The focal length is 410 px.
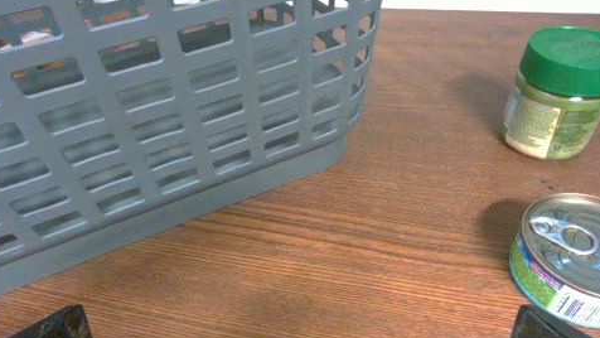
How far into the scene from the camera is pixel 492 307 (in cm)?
24.0

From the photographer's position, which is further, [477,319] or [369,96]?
[369,96]

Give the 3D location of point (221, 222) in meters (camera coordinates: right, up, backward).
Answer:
(-0.058, -0.040, -0.303)

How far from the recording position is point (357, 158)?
34.6 centimetres

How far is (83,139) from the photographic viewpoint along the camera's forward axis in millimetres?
210

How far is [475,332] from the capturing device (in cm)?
23.0

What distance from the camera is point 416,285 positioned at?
0.254 metres

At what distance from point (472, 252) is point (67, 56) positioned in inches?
10.13

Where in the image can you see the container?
[130, 115]

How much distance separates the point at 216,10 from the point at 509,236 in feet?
0.769

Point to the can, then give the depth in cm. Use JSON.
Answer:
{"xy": [590, 260], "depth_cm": 22.5}

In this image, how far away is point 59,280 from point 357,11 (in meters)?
0.257

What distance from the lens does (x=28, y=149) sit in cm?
20.0

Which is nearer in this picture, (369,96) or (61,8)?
(61,8)

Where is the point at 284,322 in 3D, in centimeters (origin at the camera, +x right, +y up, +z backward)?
(-0.9, -9.1, -24.2)

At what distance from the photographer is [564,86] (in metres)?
0.283

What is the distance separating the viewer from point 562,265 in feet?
0.737

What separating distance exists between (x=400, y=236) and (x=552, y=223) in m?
0.093
